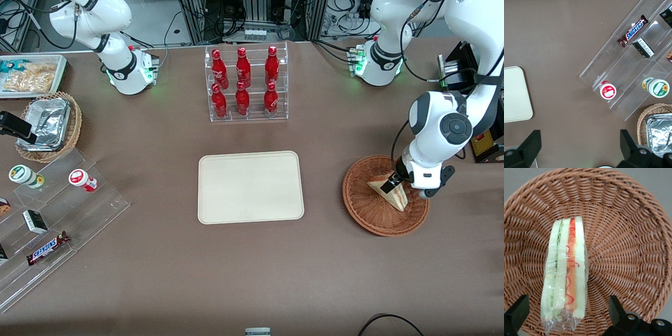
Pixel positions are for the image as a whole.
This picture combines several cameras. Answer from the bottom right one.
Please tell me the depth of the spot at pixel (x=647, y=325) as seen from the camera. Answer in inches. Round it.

It's about 4 inches away.

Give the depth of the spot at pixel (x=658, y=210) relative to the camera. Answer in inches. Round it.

I'd estimate 8 inches.

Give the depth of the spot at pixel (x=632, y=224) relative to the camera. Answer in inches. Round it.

About 10 inches from the camera.

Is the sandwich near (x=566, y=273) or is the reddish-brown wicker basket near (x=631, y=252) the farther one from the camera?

That would be the reddish-brown wicker basket.

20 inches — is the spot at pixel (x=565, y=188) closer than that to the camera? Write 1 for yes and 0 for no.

1

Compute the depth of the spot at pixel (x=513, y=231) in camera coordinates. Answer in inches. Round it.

8 inches from the camera.

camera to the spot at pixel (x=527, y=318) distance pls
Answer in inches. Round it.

The spot at pixel (x=527, y=318) sits about 9 inches away.

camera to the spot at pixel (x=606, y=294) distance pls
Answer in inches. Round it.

I'd say 10 inches.

